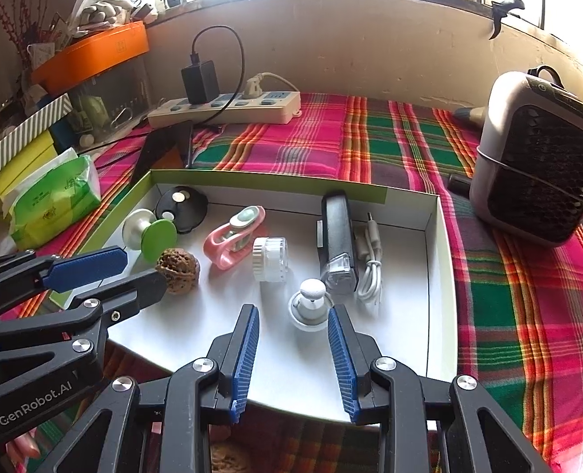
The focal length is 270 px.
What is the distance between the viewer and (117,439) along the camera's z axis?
0.134ft

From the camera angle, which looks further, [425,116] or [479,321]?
[425,116]

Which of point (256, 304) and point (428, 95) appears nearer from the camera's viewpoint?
point (256, 304)

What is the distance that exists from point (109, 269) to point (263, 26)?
475mm

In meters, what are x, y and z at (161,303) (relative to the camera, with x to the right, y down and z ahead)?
(-0.088, 0.045, 0.166)

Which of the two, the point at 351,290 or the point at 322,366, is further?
the point at 351,290

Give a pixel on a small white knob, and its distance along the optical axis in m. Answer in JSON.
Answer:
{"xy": [312, 303], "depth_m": 0.137}

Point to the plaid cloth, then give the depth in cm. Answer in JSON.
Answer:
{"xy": [515, 324], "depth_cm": 13.1}

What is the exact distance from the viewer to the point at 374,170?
0.828ft

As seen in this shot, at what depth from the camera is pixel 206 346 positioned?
0.14 m

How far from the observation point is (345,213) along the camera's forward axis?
0.561 ft

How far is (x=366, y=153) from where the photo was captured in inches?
10.87

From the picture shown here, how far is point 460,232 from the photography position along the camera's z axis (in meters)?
0.19

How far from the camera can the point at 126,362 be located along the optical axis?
13.6cm

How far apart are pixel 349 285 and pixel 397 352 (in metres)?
0.05

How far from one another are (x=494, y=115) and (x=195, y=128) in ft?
1.20

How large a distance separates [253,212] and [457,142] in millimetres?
293

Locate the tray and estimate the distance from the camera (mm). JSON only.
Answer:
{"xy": [434, 301], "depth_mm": 141}

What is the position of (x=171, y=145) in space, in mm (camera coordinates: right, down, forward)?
(-154, -118, 313)

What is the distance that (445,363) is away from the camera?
9.9 centimetres
